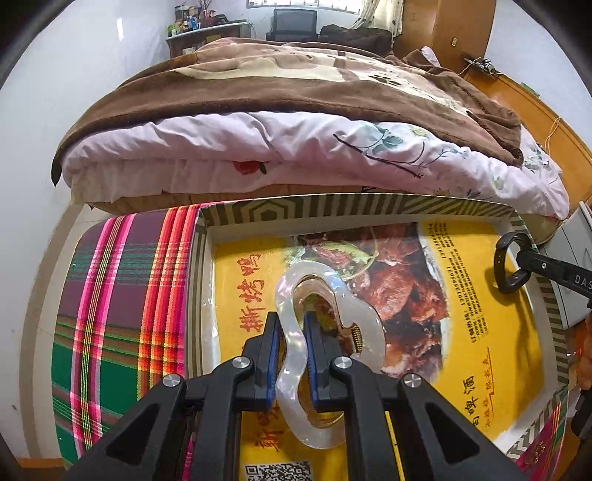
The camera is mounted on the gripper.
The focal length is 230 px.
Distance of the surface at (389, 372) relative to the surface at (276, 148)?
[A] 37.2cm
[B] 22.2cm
A

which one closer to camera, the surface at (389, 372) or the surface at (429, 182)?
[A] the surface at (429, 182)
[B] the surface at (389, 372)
B

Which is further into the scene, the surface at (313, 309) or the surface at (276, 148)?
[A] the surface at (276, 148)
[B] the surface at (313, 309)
A

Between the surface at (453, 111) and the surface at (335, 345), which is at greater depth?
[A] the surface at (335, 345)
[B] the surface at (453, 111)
B

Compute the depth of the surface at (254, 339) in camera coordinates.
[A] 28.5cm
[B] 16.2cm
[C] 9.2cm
C

